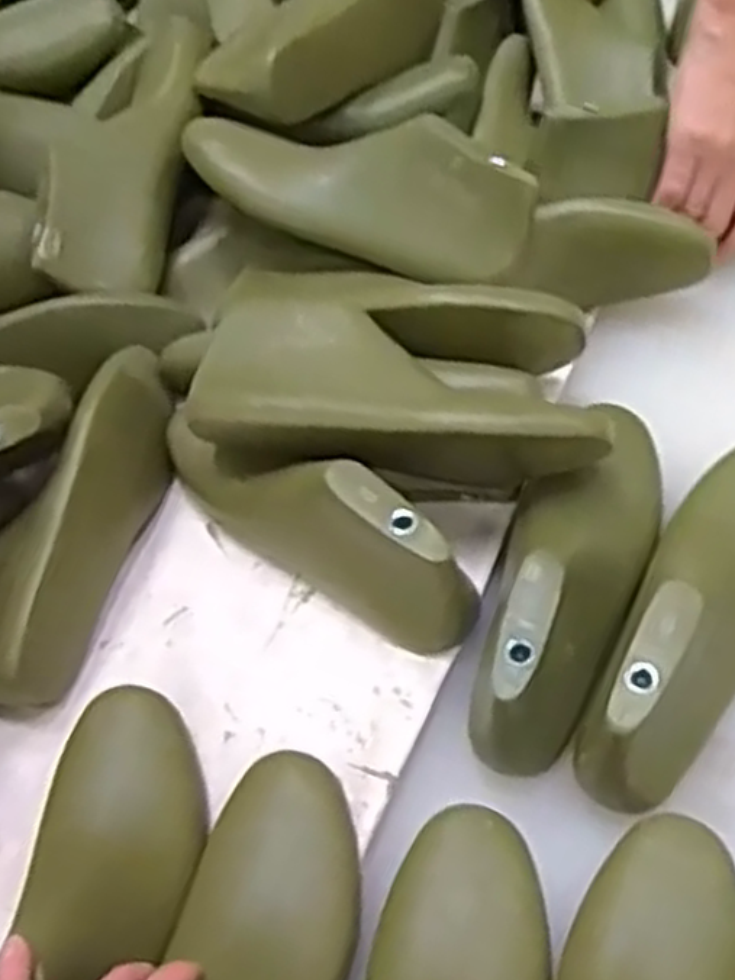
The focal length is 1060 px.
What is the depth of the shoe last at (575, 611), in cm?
59.4
